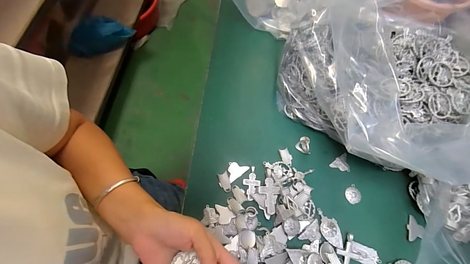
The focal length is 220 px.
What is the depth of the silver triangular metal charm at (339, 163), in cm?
35.0
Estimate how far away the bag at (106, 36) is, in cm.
101.1
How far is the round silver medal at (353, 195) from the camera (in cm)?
33.2
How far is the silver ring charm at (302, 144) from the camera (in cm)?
35.8
